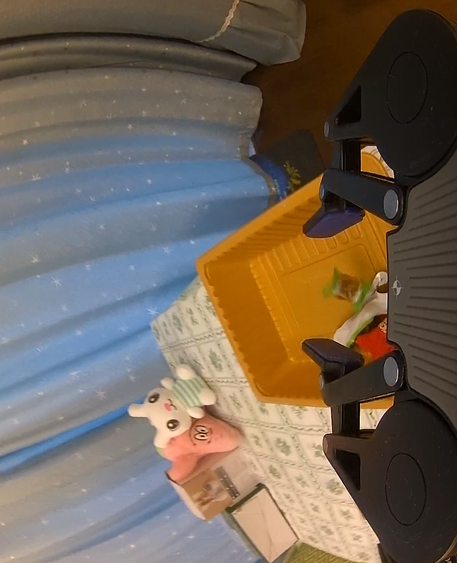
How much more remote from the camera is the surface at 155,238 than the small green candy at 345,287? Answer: 597 mm.
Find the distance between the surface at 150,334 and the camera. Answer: 809 mm.
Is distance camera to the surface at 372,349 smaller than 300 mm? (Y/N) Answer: Y.
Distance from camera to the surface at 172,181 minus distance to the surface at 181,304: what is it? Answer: 343 mm.
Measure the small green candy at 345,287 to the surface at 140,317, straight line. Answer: 680 mm.
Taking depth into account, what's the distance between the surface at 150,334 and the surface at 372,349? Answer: 679 mm.
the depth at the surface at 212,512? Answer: 534 mm.
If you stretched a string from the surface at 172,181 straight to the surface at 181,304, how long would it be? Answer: 529 mm.
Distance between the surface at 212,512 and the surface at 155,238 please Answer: 801 mm.
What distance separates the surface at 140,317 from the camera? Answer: 829 mm.
